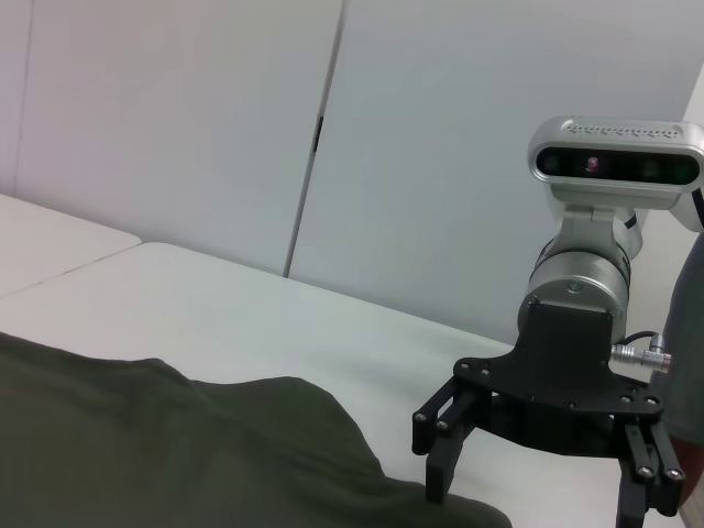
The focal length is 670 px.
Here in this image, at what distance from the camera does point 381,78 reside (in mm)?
753

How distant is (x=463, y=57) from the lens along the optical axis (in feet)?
2.40

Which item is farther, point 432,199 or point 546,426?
point 432,199

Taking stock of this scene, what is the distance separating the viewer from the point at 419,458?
0.50 metres

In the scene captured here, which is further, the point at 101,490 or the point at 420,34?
the point at 420,34

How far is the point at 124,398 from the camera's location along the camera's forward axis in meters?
0.47

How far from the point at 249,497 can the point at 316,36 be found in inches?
21.01

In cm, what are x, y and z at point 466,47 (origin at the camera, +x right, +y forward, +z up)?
(13.3, 72.9, 23.8)

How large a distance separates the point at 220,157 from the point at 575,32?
0.42 metres

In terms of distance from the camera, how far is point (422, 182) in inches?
30.44

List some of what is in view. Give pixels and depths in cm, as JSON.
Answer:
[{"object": "white table", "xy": [275, 318], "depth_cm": 69.2}]

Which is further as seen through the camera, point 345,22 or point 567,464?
point 345,22

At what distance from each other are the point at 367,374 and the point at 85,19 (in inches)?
21.61

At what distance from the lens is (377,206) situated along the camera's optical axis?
0.79 metres

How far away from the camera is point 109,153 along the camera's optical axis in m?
0.84

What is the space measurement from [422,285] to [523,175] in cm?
17.1

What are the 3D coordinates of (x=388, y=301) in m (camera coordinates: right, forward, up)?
(0.054, 0.815, -0.041)

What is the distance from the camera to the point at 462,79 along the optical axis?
2.420ft
